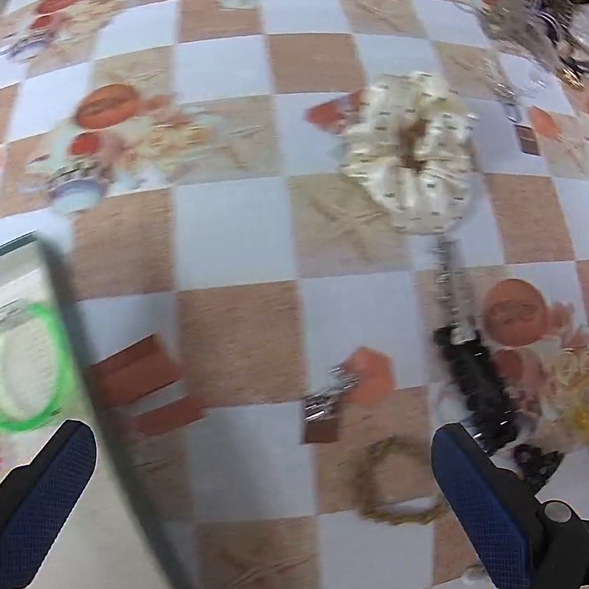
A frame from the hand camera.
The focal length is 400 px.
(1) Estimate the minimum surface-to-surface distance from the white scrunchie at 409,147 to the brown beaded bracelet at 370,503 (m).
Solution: 0.116
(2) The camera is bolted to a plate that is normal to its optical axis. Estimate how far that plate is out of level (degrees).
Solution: 13
